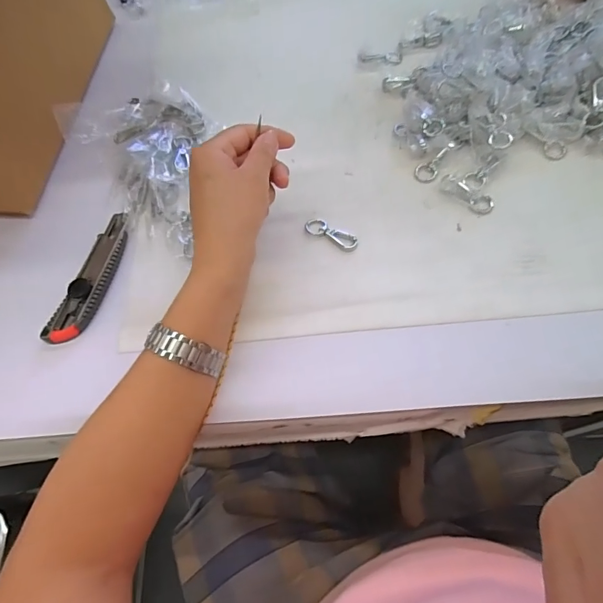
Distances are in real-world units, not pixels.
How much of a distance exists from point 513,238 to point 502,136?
0.379 feet

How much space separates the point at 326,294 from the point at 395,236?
92 mm

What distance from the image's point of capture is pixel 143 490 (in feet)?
0.98

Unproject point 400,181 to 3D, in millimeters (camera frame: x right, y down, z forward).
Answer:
(107, -130, 451)

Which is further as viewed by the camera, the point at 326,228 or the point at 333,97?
the point at 333,97

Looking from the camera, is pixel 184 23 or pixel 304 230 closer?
pixel 304 230

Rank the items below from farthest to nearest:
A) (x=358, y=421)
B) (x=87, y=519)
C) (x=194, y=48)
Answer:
1. (x=194, y=48)
2. (x=358, y=421)
3. (x=87, y=519)

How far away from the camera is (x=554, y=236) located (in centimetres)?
39.5

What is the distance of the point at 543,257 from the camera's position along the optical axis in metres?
0.39

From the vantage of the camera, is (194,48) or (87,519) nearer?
(87,519)

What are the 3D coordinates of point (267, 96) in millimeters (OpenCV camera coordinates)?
(-43, -259, 526)

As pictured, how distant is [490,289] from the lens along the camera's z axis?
387mm

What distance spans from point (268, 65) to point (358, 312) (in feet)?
1.17

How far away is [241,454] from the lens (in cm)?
49.6

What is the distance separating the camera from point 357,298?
0.41 m

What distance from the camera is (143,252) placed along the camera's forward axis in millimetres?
436

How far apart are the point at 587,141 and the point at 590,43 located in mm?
105

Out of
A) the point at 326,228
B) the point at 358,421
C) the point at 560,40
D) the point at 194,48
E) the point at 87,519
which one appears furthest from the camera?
the point at 194,48

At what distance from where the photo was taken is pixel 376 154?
47.3 cm

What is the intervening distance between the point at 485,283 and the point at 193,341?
269 millimetres

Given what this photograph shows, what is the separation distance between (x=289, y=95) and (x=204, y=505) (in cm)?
49.6

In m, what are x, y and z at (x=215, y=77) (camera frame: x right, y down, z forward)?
(-0.111, -0.288, 0.537)

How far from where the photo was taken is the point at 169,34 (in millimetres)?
584
